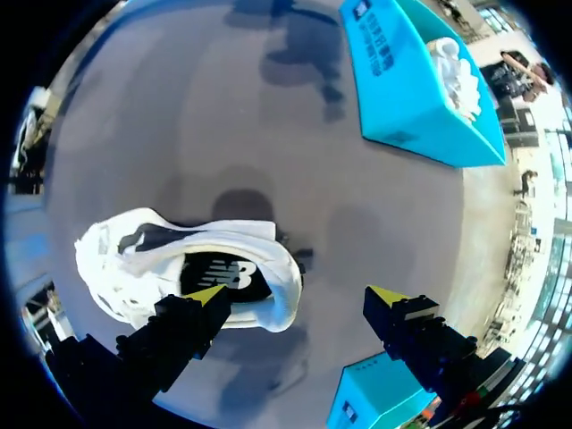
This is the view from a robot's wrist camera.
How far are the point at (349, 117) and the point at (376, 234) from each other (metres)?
It comes to 0.175 m.

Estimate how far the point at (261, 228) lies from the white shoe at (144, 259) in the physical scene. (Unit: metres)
~0.123 m

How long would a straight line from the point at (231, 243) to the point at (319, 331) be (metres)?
I'd say 0.211 m.

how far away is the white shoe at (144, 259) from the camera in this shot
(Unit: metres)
The white shoe at (144, 259) sits about 0.096 m away.

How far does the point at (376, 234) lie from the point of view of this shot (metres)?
I'd estimate 0.260 m.

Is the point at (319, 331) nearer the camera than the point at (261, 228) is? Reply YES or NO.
NO

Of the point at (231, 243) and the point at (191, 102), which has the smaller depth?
Looks like the point at (231, 243).

